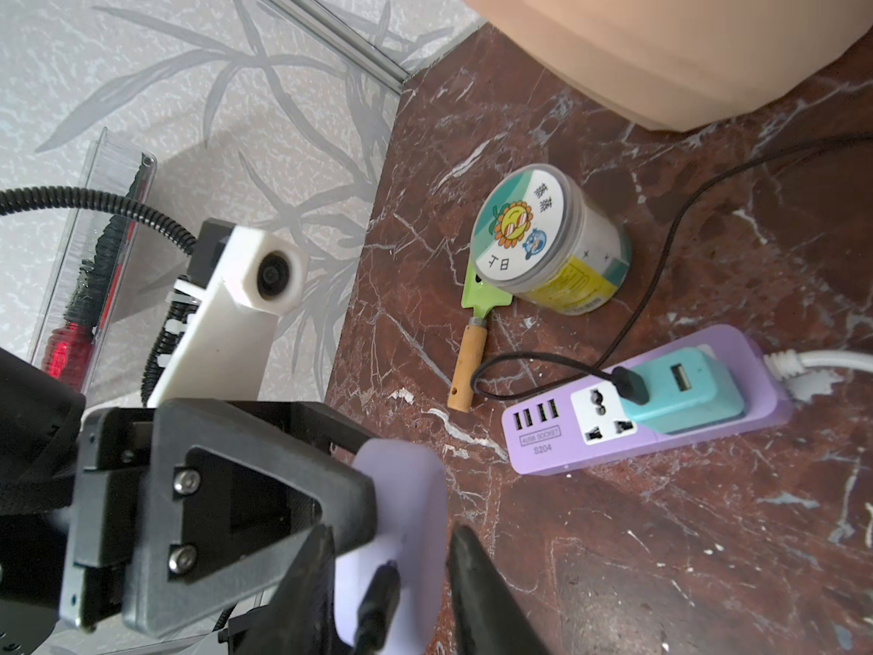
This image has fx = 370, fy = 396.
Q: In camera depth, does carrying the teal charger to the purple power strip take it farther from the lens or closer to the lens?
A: farther
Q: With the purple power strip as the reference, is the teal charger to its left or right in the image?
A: right
